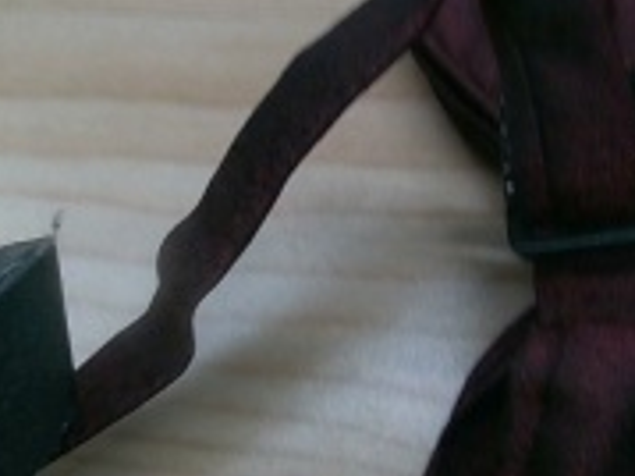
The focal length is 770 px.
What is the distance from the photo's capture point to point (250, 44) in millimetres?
141

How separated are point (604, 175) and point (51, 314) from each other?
0.06 m

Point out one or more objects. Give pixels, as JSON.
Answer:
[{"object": "dark red bow tie", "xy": [594, 154]}]

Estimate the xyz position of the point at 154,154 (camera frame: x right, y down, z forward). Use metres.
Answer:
(-0.027, -0.014, 0.133)

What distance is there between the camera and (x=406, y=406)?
0.363ft

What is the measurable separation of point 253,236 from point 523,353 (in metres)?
0.05

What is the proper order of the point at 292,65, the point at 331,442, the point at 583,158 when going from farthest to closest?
the point at 292,65 → the point at 331,442 → the point at 583,158

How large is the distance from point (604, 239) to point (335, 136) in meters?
0.06

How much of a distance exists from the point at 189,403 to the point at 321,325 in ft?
0.07

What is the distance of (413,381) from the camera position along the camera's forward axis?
112 mm

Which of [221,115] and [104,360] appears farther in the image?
[221,115]

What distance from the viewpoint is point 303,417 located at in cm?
11.2

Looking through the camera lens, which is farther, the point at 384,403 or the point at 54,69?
the point at 54,69

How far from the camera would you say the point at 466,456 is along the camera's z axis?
0.09 meters

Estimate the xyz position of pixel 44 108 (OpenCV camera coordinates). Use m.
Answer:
(-0.047, -0.023, 0.139)

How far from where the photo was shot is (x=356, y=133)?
130mm

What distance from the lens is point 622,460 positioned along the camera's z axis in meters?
0.09

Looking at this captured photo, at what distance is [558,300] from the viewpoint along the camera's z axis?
89 mm
